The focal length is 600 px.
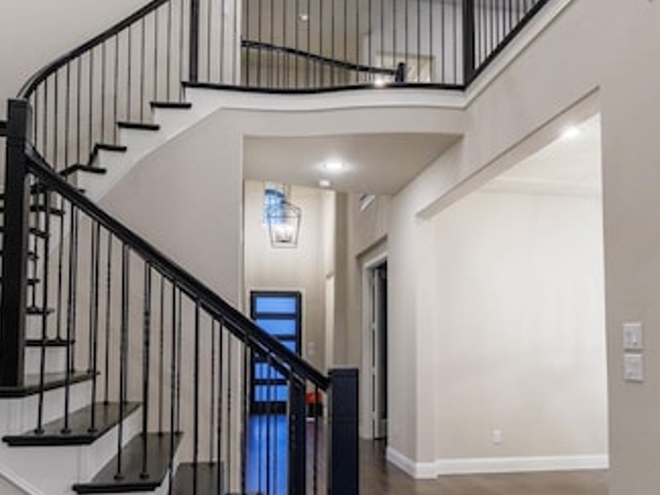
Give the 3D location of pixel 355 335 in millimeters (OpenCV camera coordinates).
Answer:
(363, 1275, 8528)

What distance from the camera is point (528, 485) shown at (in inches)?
202

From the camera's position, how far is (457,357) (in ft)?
19.0

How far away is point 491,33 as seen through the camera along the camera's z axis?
4.52 m

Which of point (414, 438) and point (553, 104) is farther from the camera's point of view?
point (414, 438)

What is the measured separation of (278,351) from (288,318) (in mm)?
8888

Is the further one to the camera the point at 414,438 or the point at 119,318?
the point at 414,438

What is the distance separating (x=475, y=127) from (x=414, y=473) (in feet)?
10.4

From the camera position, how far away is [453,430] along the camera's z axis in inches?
224

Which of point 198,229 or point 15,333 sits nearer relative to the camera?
point 15,333

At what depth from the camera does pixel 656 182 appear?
254cm

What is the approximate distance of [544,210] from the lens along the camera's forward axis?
614 centimetres

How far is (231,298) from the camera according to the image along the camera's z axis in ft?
14.2

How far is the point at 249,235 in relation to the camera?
11.2 meters

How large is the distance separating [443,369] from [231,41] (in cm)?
354

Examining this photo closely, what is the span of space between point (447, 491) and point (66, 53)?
4.63m

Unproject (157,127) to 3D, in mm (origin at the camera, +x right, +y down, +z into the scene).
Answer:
(-1221, -835, 4352)

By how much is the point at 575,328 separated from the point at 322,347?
18.4 feet

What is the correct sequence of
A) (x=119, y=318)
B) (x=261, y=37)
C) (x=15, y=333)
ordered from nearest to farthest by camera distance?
(x=15, y=333)
(x=119, y=318)
(x=261, y=37)

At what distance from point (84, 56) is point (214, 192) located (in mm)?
1657

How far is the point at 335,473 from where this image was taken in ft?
7.12

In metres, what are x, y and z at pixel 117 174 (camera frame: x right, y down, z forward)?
(-1.50, -0.50, 4.29)

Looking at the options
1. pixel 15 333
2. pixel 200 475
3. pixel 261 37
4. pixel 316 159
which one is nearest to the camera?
pixel 15 333
